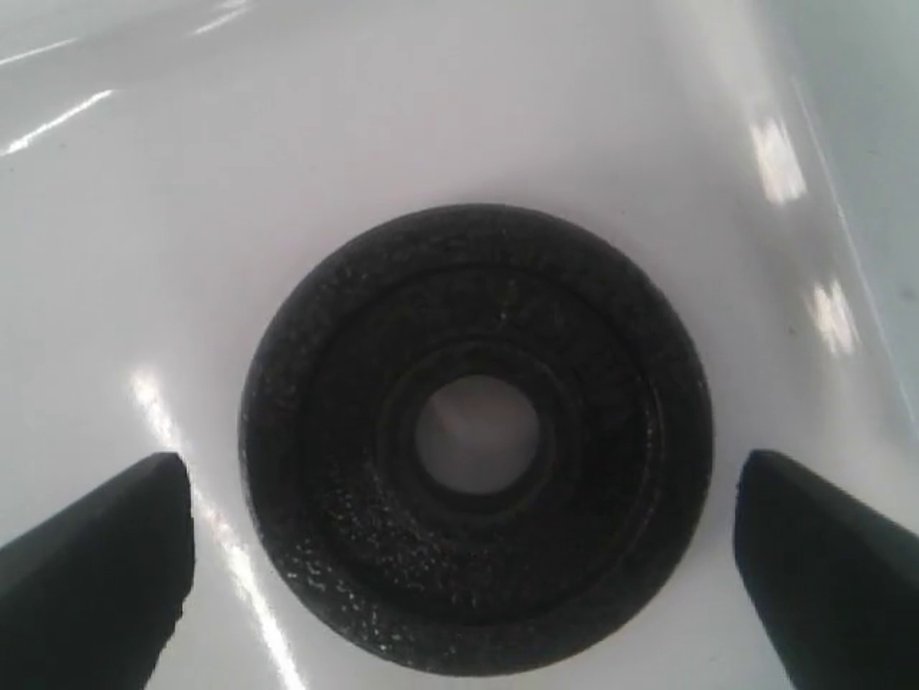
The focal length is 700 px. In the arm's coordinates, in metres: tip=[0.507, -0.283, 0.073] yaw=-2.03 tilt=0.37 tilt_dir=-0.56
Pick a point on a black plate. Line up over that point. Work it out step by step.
Black plate: at (477, 439)
Going straight down, the gripper lands at: (458, 465)
Error right in the picture ≈ 0.004 m
Error up in the picture ≈ 0.005 m
Picture right, in the arm's axes = (cos(yaw), sin(yaw)) = (cos(-2.03), sin(-2.03)) = (-0.443, -0.896)
Picture up, in the arm's axes = (-sin(yaw), cos(yaw)) = (0.896, -0.443)
Move = error right × picture right + error up × picture up = 0.004 × (-0.443, -0.896) + 0.005 × (0.896, -0.443) = (0.003, -0.006) m
Goal = tip + move = (0.507, -0.283) + (0.003, -0.006) = (0.510, -0.289) m
Length of the move = √(0.003² + (-0.006)²) = 0.007 m
Lined up already (within 0.02 m)? 0.007 < 0.02, so yes
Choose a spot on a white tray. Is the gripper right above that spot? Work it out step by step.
White tray: at (287, 173)
Going straight down, the gripper lands at: (458, 465)
Error right in the picture ≈ -0.038 m
Error up in the picture ≈ 0.064 m
Picture right, in the arm's axes = (cos(yaw), sin(yaw)) = (cos(-2.03), sin(-2.03)) = (-0.443, -0.896)
Picture up, in the arm's axes = (-sin(yaw), cos(yaw)) = (0.896, -0.443)
Move = error right × picture right + error up × picture up = -0.038 × (-0.443, -0.896) + 0.064 × (0.896, -0.443) = (0.074, 0.006) m
Goal = tip + move = (0.507, -0.283) + (0.074, 0.006) = (0.581, -0.277) m
Length of the move = √(0.074² + 0.006²) = 0.074 m
Lined up (within 0.02 m)? 0.074 ≥ 0.02, so no
